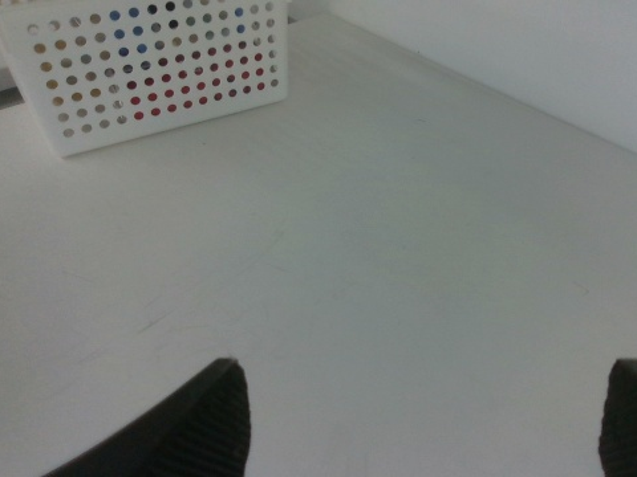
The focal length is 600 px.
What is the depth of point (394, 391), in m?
0.389
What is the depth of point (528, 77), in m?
0.687
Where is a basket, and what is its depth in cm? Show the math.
Position in the image: (134, 68)
Opposite edges: (13, 78), (287, 78)
Span in pixels = 287 - 13 = 274 px
Physical span ≈ 25.6 cm
Depth = focal length · physical span / span in pixels = 600 · 25.6 / 274 = 56.1 cm
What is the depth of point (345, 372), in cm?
39.8
